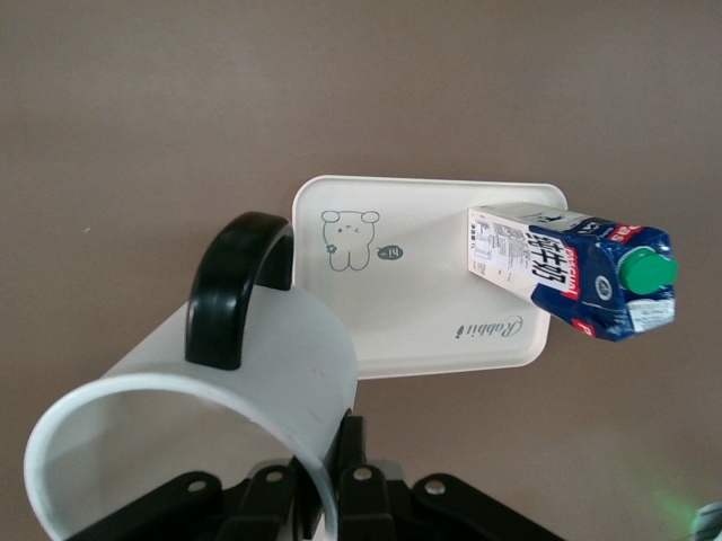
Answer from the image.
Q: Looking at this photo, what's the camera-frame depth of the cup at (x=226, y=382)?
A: around 11.5 cm
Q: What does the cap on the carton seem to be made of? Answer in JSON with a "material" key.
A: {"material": "plastic"}
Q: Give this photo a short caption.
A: Gripper view over a tabletop scene
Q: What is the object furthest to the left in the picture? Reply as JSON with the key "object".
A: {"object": "mug"}
